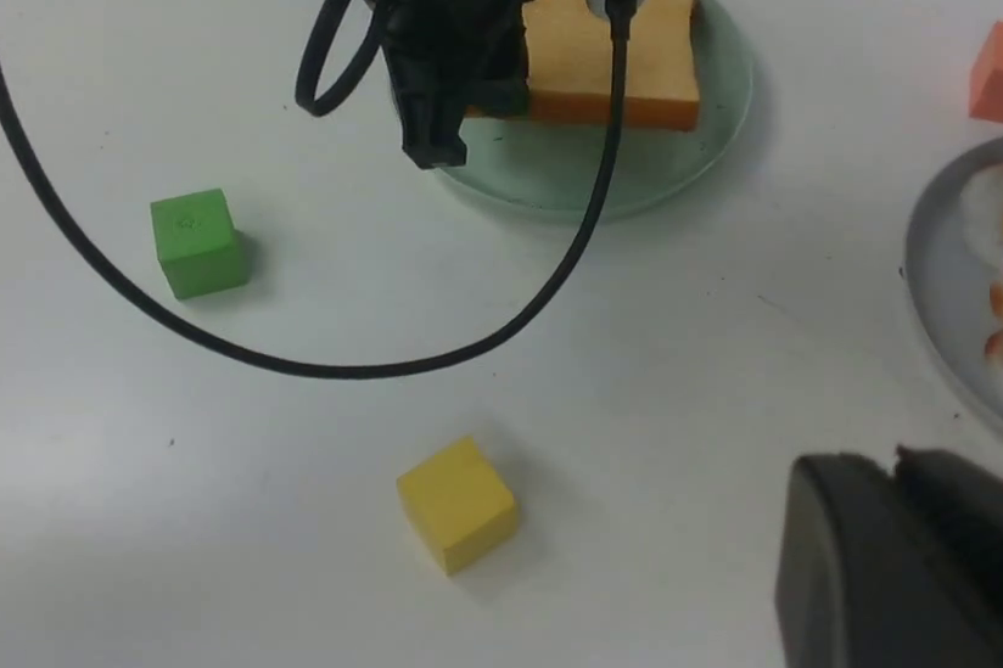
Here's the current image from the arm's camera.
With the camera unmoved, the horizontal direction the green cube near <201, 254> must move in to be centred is right.
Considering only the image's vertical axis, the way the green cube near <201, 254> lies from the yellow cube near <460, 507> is up.
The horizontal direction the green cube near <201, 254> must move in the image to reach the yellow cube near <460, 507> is right.
